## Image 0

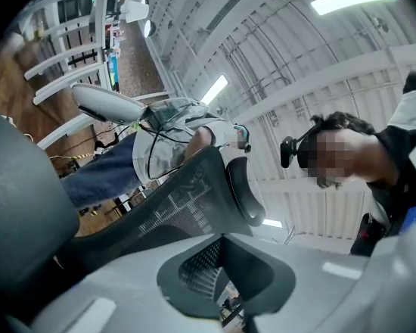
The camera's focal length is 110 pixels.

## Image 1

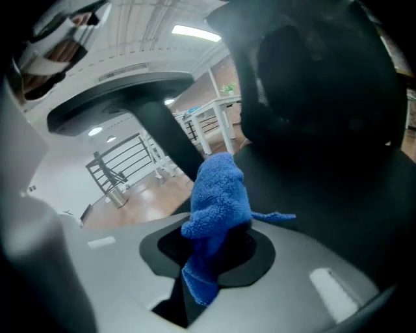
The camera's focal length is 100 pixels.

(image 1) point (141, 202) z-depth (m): 1.093
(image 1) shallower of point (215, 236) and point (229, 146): point (215, 236)
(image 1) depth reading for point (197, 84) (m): 3.297
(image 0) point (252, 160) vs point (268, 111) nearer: point (268, 111)
